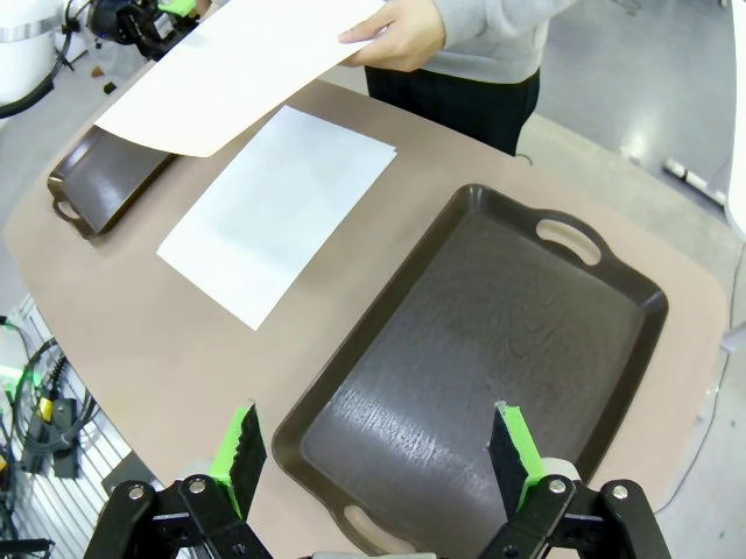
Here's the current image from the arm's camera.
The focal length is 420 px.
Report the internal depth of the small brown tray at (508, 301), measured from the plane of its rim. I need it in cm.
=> About 2.0 centimeters
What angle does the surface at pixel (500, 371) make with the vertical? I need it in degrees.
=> About 89°
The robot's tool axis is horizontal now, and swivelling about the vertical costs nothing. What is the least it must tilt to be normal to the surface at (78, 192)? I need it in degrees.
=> About 90°
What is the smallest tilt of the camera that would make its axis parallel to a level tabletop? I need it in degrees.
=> About 65°
